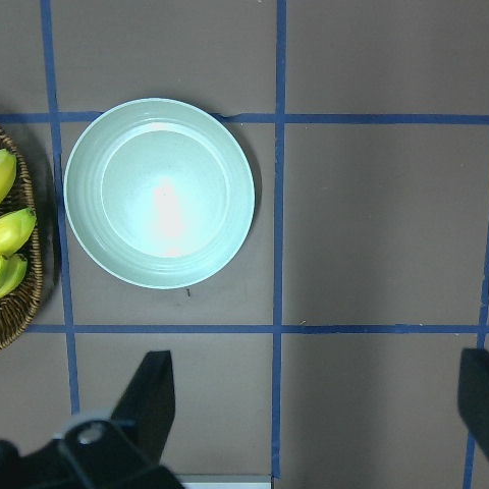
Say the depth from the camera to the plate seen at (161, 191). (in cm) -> 50.9 cm
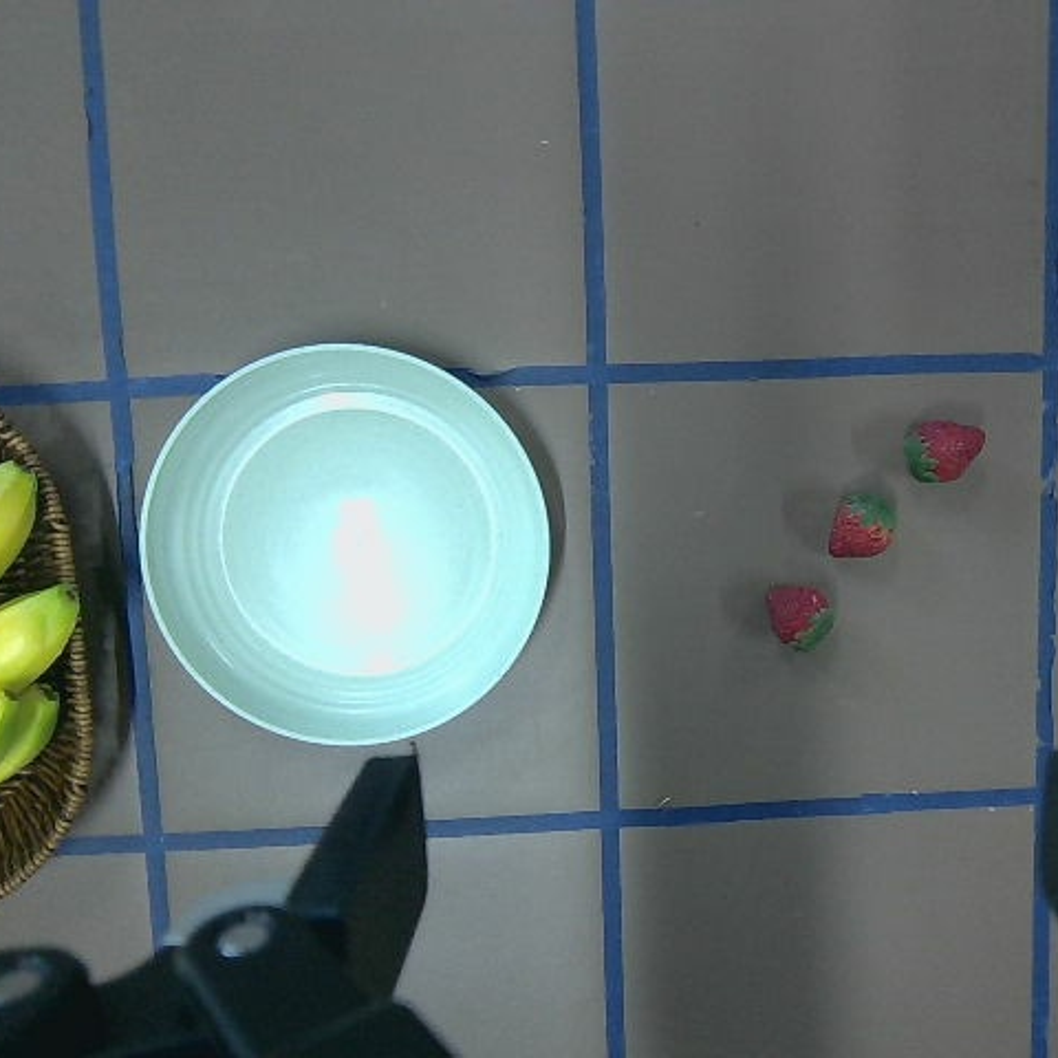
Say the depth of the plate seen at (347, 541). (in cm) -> 51.8 cm
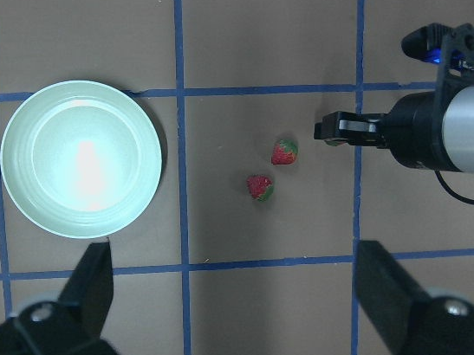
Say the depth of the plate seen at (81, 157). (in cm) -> 51.8 cm
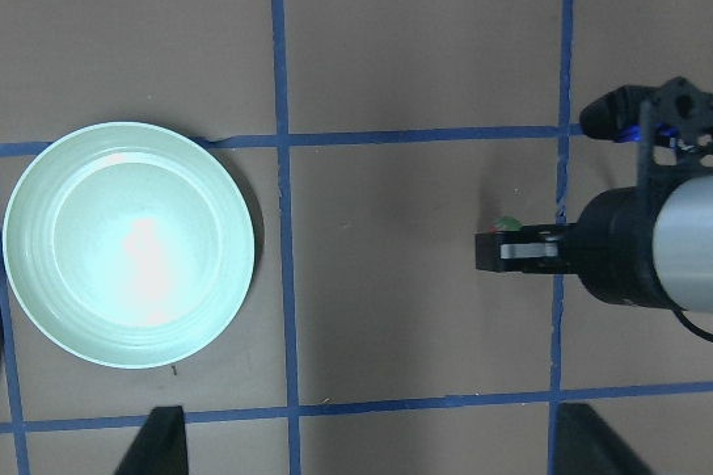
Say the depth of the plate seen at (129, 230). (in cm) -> 50.2 cm
